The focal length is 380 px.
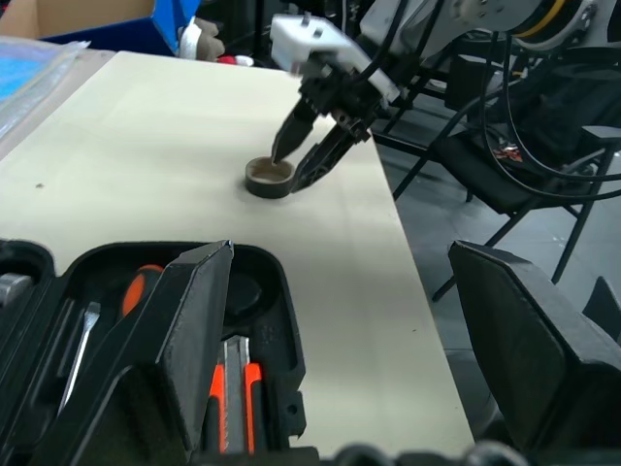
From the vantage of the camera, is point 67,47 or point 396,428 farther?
point 67,47

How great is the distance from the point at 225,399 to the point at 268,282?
84mm

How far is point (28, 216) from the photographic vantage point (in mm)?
304

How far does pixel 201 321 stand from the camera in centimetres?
7.4

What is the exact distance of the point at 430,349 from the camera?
0.26 m

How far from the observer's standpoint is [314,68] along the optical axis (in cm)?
27.5

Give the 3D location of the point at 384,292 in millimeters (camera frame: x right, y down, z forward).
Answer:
(58, 45, 292)

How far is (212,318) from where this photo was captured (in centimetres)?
8.4

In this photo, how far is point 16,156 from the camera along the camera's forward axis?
1.187 feet

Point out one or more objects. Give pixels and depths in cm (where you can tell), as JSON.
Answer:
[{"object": "utility knife", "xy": [232, 388], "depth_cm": 20.0}, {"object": "small brown ring", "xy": [259, 183]}]

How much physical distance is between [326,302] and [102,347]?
22.4 centimetres

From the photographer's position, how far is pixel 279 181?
37.8 centimetres

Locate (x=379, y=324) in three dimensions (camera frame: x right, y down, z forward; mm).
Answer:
(50, 64, 268)

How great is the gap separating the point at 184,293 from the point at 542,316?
63 mm

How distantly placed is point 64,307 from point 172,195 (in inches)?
5.77

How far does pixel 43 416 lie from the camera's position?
0.592 feet

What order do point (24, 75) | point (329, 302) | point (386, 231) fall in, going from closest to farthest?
1. point (329, 302)
2. point (386, 231)
3. point (24, 75)

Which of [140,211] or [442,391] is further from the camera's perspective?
[140,211]
